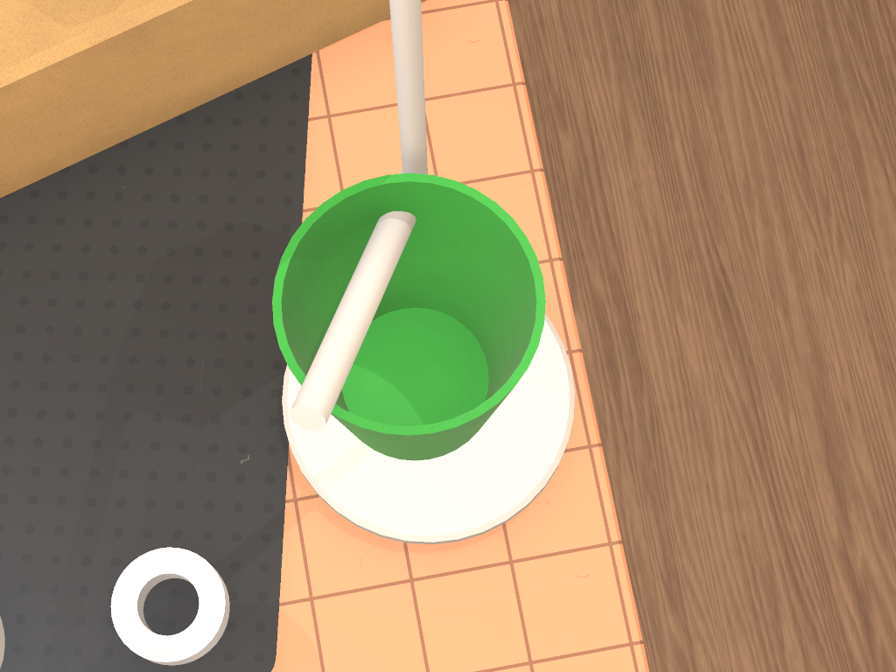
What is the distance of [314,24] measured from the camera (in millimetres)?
976

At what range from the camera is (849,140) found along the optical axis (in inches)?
77.50

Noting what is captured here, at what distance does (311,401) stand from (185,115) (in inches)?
19.12

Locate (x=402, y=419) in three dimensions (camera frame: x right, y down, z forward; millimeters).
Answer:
(-17, 32, 669)

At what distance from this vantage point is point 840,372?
1.90m

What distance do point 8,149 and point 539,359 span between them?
30.5 centimetres

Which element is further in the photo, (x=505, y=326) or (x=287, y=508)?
(x=287, y=508)

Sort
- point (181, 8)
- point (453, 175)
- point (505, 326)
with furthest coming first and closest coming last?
point (453, 175) → point (181, 8) → point (505, 326)

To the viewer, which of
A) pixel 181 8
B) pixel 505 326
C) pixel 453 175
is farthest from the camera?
pixel 453 175

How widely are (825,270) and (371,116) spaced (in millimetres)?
1035

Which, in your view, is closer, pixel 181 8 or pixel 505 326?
pixel 505 326

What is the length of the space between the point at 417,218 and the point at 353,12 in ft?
1.33

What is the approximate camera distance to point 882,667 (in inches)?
71.42

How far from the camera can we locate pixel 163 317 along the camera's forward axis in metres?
0.97

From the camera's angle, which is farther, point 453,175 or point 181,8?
point 453,175

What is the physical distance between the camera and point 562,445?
93.4 centimetres

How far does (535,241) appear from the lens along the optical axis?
981 mm

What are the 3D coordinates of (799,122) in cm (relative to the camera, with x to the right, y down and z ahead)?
(39.5, -23.9, 197.4)

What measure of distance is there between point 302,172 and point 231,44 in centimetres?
8.4

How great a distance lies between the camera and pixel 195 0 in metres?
0.89

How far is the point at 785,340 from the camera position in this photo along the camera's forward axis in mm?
1907

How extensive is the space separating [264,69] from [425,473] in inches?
9.93

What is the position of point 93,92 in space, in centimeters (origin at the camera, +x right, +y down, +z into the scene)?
(-18.7, -12.8, 92.5)
